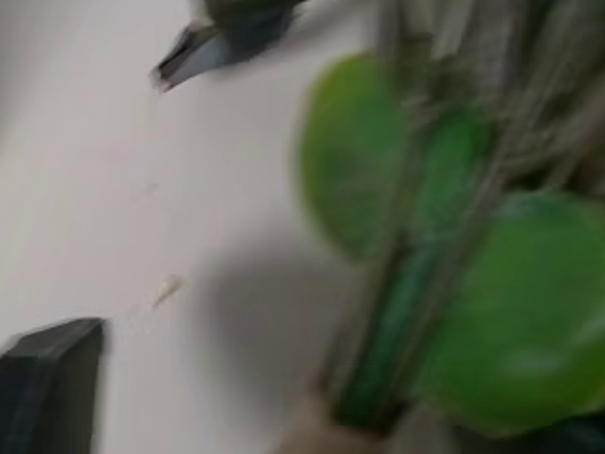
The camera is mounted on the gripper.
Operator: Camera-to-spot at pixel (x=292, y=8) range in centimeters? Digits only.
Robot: 12.0
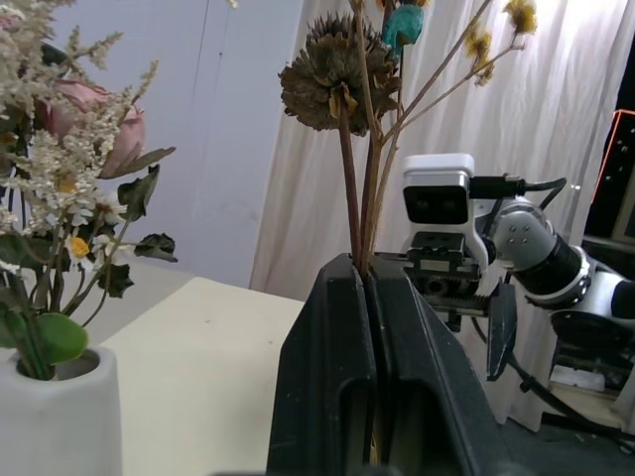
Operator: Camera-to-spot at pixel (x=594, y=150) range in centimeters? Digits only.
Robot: 108.9
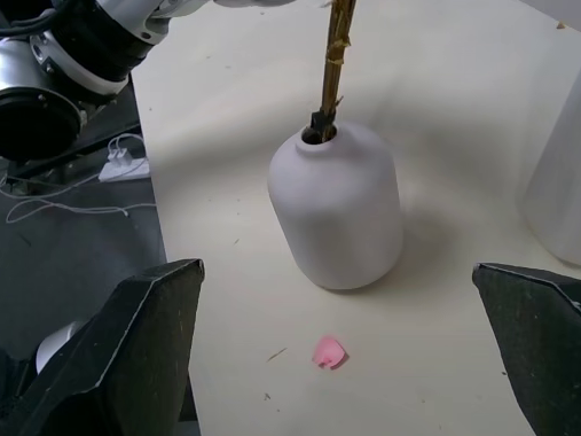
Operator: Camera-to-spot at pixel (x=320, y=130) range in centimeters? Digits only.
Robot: 22.4
